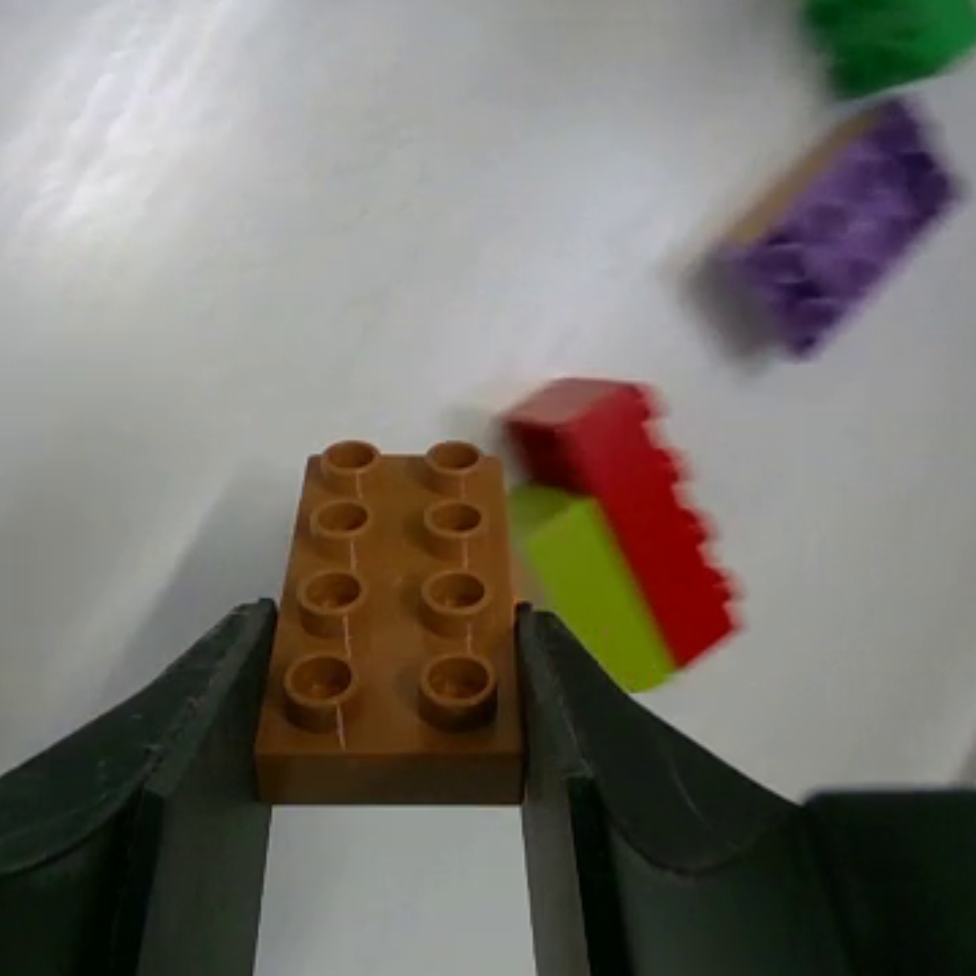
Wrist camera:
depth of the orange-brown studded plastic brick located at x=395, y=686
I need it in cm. 12.7 cm
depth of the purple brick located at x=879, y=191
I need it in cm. 24.9 cm
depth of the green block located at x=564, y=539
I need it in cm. 21.8 cm
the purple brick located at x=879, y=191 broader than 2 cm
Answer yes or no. Yes
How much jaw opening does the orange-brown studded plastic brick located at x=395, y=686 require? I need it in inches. 1.2 in
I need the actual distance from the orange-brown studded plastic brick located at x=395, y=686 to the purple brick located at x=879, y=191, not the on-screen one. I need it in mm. 188 mm
